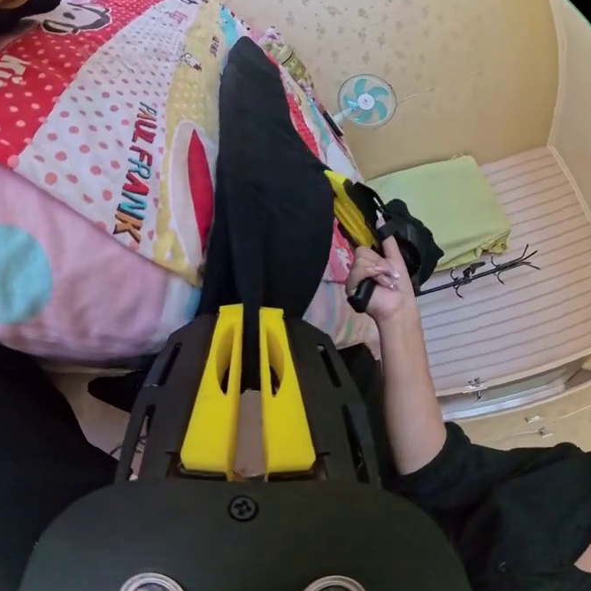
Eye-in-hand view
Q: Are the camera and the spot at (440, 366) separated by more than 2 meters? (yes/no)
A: yes
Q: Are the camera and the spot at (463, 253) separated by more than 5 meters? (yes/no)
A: no
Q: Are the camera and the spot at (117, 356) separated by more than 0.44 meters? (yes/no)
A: no
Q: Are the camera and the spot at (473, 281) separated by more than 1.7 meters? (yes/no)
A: yes
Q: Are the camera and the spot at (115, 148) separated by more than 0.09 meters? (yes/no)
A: yes
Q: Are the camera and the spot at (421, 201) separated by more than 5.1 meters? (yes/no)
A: no
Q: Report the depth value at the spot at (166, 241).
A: Looks like 0.21 meters.
